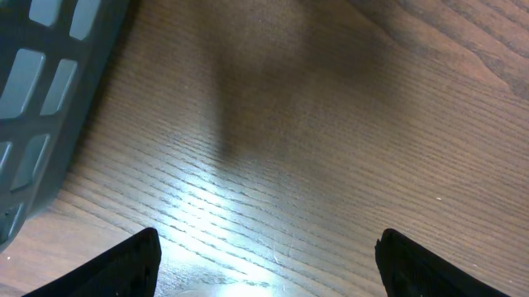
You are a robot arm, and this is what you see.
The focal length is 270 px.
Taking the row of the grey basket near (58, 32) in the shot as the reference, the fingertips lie below it.
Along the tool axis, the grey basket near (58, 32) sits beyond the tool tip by 5.2 cm.
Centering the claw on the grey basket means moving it 8.7 cm to the left and 6.7 cm up.
